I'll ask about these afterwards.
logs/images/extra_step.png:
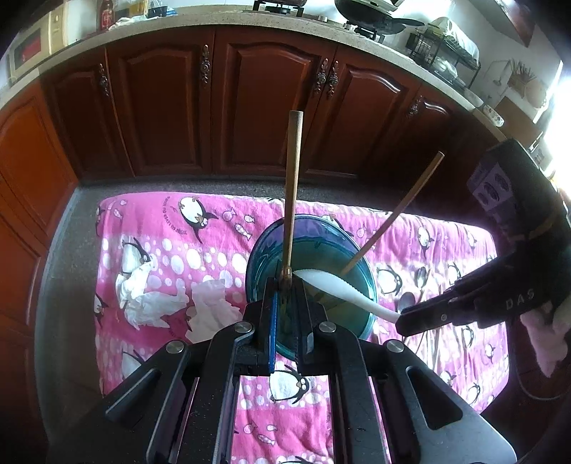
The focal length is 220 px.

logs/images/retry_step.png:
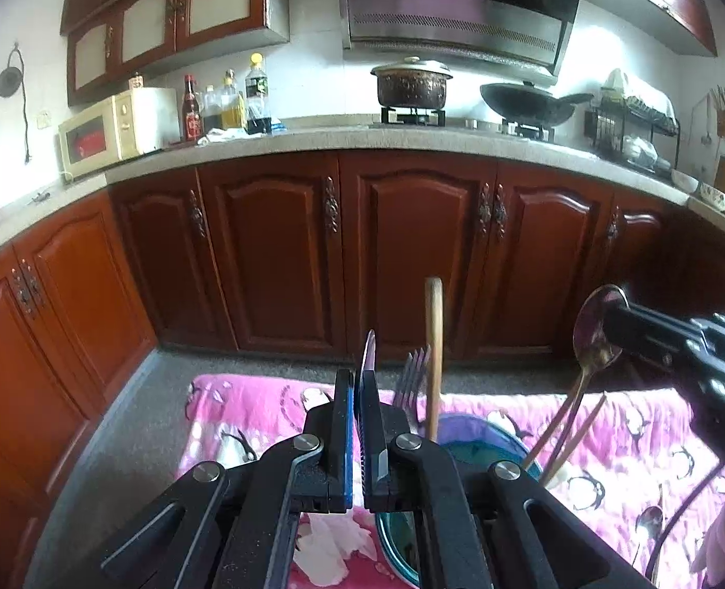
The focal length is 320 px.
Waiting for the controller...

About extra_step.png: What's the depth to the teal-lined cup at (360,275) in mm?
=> 199mm
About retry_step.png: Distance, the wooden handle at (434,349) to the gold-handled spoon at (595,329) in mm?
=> 90mm
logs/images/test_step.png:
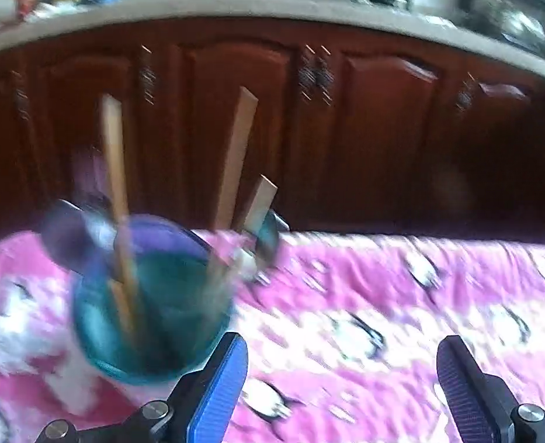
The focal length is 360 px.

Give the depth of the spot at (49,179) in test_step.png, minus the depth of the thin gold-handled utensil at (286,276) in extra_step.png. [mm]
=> 833mm
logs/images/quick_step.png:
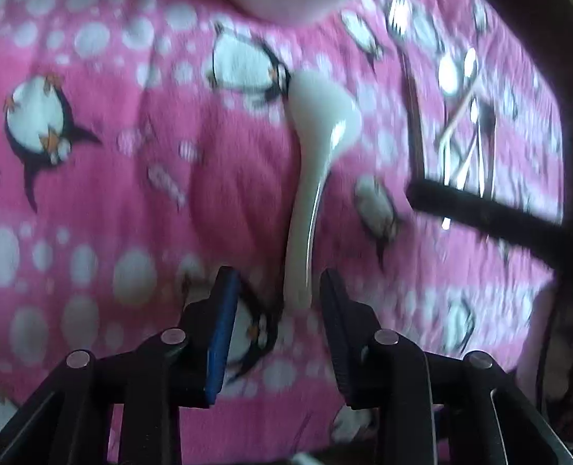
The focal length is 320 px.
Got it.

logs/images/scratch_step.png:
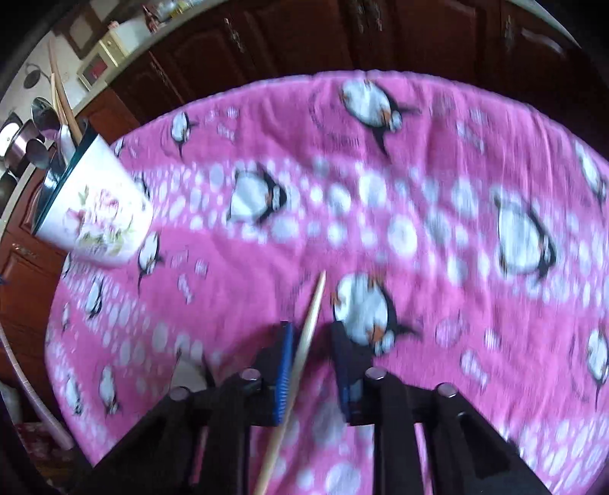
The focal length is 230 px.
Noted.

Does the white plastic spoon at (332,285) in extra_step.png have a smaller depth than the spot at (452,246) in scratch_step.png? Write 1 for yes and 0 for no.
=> 0
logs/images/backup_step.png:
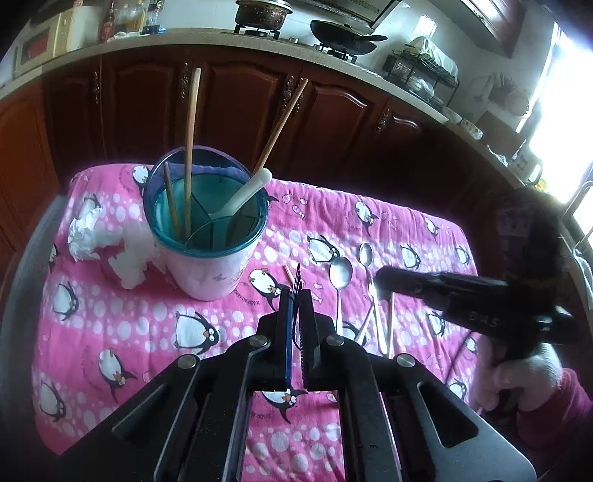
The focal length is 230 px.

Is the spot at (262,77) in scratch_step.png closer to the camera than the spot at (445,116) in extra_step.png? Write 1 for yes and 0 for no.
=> 1
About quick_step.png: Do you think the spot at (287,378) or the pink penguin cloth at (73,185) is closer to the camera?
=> The pink penguin cloth at (73,185)
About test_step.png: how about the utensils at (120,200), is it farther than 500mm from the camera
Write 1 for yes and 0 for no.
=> 0
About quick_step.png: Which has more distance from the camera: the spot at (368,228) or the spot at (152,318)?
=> The spot at (368,228)
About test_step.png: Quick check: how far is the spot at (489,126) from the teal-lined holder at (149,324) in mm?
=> 1056mm
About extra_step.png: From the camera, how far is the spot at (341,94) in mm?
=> 684mm
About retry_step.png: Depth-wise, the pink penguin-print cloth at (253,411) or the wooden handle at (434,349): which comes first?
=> The wooden handle
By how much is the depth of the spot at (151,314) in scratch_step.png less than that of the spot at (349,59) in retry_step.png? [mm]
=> 869mm
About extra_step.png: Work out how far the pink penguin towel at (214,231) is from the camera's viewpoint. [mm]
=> 275mm
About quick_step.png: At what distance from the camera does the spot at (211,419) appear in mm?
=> 129mm
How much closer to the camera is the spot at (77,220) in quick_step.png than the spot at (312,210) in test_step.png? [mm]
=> 987mm
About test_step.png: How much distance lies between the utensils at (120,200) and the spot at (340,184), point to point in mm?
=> 853mm
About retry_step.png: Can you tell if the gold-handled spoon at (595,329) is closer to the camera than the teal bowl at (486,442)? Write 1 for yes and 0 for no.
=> 1
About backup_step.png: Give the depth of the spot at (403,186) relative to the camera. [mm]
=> 1181mm
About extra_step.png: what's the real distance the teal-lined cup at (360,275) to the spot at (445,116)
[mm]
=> 1078mm
